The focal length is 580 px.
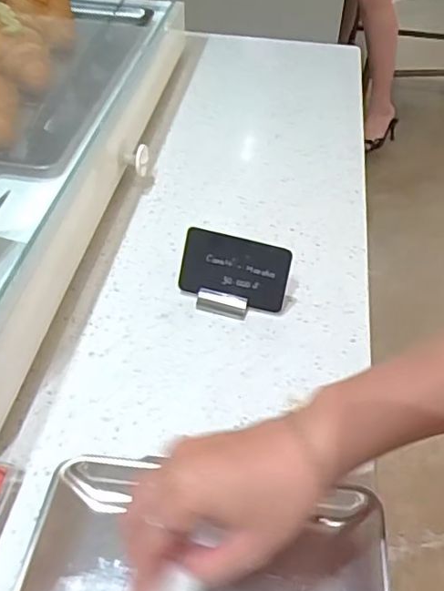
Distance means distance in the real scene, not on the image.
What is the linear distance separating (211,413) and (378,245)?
4.040ft

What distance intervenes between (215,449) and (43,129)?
1.178 feet

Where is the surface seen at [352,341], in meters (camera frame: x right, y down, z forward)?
(0.101, 0.035, 0.452)

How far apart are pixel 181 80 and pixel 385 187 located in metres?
1.073

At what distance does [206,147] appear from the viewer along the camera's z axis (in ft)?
2.065

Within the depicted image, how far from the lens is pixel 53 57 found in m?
0.605

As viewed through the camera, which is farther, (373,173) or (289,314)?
(373,173)

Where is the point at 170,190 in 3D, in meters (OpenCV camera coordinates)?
(-0.052, -0.104, 0.578)

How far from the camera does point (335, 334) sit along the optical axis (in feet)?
1.497

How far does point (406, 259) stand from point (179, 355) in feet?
3.937

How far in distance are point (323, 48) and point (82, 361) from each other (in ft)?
1.867

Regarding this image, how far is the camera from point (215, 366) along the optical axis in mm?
435

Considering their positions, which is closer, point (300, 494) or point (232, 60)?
point (300, 494)

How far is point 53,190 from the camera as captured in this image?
0.477 meters

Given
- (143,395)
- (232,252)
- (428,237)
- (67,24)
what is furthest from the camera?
(428,237)

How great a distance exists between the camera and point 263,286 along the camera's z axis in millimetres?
462

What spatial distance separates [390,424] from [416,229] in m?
1.421

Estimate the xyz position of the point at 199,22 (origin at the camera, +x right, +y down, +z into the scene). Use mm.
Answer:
(-80, -955, 2007)

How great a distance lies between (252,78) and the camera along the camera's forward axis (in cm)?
72.4

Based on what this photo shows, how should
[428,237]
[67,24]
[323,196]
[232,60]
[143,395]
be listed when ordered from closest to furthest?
[143,395]
[323,196]
[67,24]
[232,60]
[428,237]

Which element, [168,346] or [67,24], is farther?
[67,24]

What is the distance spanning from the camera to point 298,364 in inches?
17.18

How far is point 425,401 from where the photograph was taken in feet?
0.932
